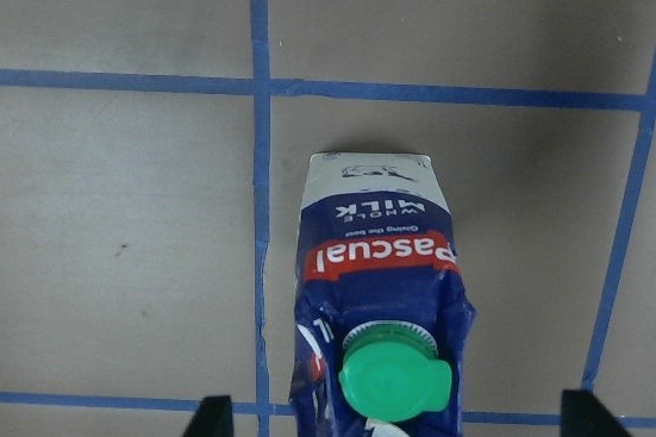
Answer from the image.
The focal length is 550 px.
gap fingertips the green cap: 0.6 inches
